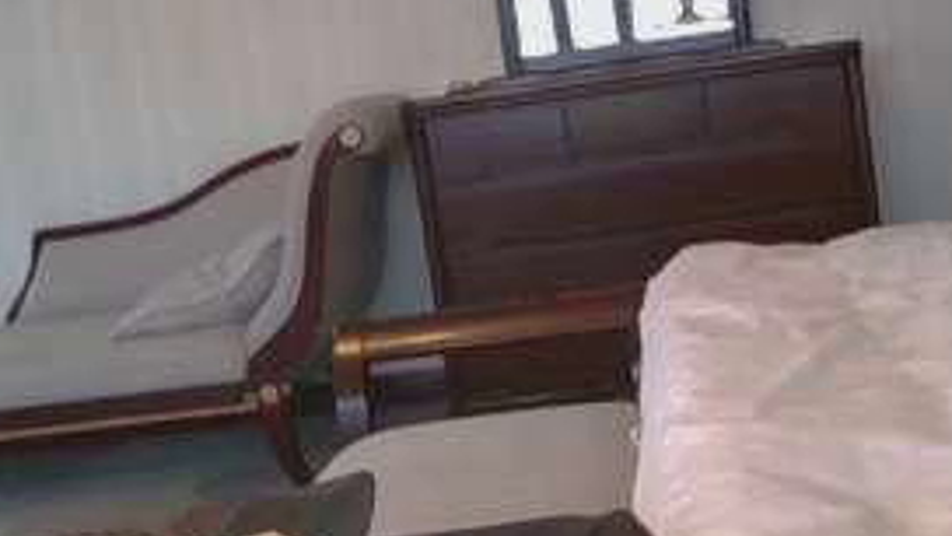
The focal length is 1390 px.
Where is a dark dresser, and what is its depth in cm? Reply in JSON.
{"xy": [561, 180], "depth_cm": 349.9}
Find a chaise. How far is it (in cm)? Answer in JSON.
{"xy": [47, 376], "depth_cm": 327.6}
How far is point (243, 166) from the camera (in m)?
3.87
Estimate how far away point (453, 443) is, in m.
1.84
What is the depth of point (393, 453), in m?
1.83
